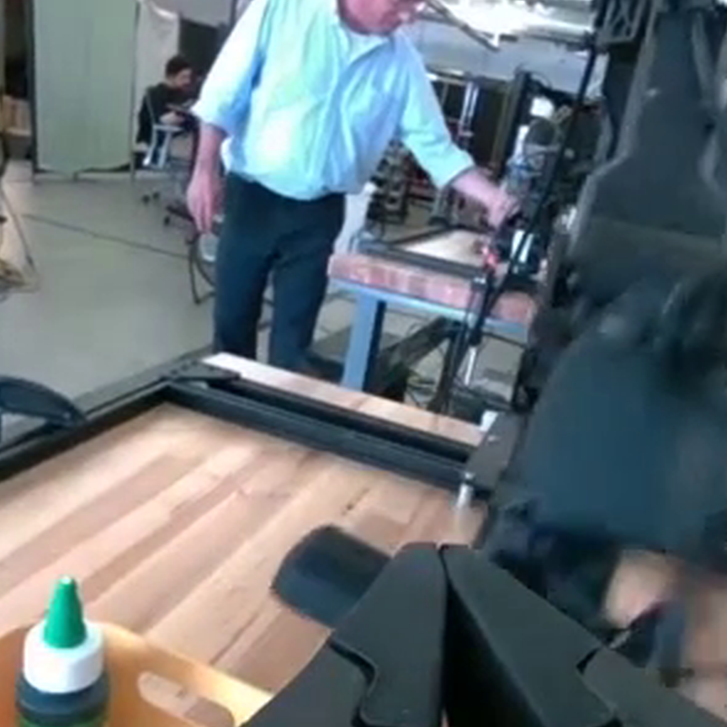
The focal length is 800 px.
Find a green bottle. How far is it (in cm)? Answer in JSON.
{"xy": [65, 696], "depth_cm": 29.2}
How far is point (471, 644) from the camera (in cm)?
8.3
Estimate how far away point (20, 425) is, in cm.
66.3
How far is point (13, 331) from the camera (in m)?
3.314
